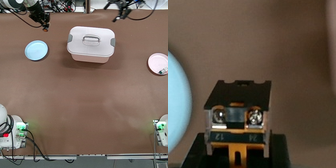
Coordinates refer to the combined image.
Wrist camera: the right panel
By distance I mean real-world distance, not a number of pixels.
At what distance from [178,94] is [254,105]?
0.287m

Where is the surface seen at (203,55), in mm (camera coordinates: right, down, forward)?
(-65, -39, 418)

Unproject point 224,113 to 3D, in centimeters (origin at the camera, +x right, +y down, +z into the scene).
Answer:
(-1.2, 1.3, 14.1)

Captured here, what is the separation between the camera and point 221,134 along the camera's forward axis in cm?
14.2

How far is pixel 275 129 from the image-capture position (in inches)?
18.00

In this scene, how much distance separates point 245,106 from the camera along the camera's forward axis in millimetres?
141

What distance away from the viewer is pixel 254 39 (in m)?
0.423

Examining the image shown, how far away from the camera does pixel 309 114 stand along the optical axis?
46.1 centimetres

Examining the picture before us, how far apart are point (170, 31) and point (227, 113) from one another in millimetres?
292

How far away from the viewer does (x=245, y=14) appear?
41.3 cm

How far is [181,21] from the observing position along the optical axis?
1.324ft

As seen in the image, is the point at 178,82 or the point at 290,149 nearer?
the point at 178,82

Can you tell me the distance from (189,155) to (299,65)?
319mm

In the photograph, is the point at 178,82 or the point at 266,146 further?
the point at 178,82

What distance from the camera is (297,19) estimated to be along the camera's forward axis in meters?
0.425

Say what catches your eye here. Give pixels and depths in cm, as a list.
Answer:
- switch (238, 117): 14.0 cm

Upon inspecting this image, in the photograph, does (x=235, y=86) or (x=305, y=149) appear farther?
(x=305, y=149)

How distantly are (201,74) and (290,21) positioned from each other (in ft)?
0.467
